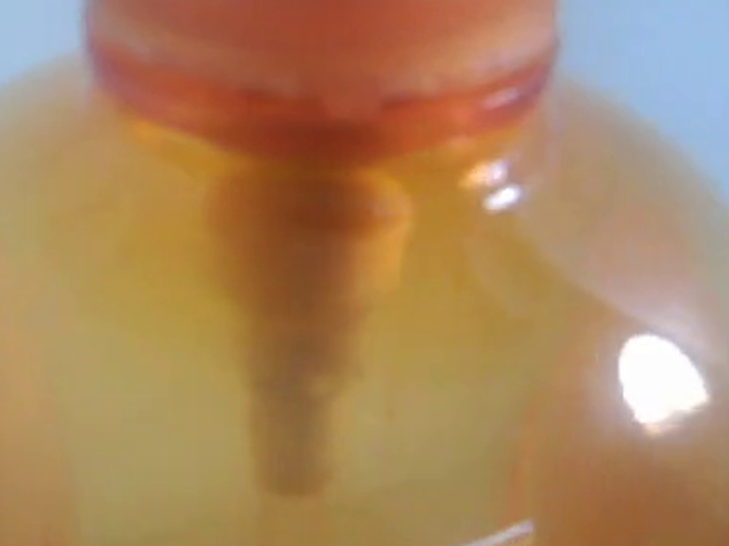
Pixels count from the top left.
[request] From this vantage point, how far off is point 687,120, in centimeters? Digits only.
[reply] 45.9
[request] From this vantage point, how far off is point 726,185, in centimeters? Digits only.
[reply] 47.9
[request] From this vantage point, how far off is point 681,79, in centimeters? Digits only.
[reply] 44.7
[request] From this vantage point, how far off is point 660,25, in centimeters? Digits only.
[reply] 43.1
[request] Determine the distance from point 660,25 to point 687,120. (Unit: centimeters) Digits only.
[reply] 5.1
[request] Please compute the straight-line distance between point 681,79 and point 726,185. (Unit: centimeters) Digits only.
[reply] 6.4
